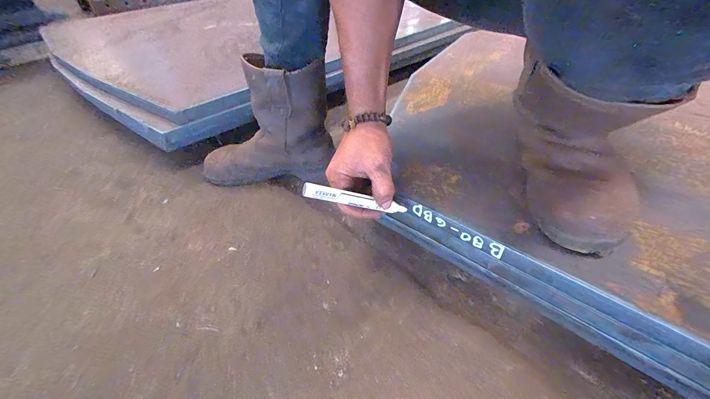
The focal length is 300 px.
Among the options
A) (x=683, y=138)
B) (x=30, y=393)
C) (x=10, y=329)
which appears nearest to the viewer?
(x=30, y=393)

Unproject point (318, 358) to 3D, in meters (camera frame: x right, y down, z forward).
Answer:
(-0.042, 0.185, 0.349)

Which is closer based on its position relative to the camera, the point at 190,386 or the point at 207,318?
the point at 190,386

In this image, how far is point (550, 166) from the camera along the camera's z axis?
367 mm

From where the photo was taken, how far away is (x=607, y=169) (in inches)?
13.00

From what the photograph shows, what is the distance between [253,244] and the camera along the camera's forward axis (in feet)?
1.575

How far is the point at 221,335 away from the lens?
0.376 meters

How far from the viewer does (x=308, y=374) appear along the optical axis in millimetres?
338

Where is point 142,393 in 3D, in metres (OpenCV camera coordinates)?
(-0.231, 0.212, 0.329)

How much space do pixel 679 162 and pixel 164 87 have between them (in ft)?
4.483

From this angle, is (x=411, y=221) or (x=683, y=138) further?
(x=683, y=138)

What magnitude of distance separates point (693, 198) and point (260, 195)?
0.618 meters

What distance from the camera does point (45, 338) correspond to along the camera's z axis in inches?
14.77

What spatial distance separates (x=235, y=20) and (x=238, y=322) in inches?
46.79

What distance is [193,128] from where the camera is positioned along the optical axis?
58.3 cm

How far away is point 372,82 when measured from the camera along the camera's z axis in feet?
1.126

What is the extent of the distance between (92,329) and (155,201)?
0.253 meters

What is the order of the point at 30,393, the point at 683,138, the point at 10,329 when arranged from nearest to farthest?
the point at 30,393, the point at 10,329, the point at 683,138

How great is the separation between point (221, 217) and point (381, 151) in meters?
0.341

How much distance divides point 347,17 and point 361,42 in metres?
0.030

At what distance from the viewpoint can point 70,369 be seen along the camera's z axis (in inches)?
13.66

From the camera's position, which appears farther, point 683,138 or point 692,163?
point 683,138

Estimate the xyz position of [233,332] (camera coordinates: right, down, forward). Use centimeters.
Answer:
(-15.2, 16.7, 37.8)
